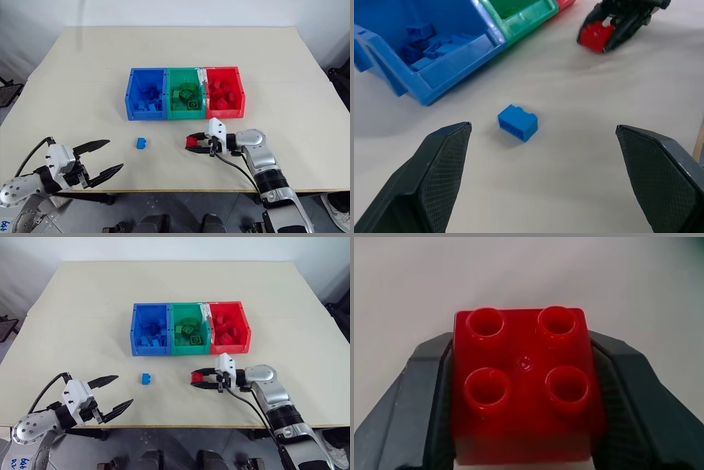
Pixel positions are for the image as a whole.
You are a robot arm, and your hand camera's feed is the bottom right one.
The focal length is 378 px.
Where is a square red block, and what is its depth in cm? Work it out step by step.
Location: (525, 384)
Edge pixels: (526, 310), (528, 464)
Span in pixels = sqrt((528 - 526)^2 + (464 - 310)^2) = 154 px
Physical span: about 3.4 cm
Depth = focal length * physical span / span in pixels = 378 * 3.4 / 154 = 8.3 cm
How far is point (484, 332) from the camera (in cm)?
8.6
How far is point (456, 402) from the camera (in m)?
0.076
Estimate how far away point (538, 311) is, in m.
0.088
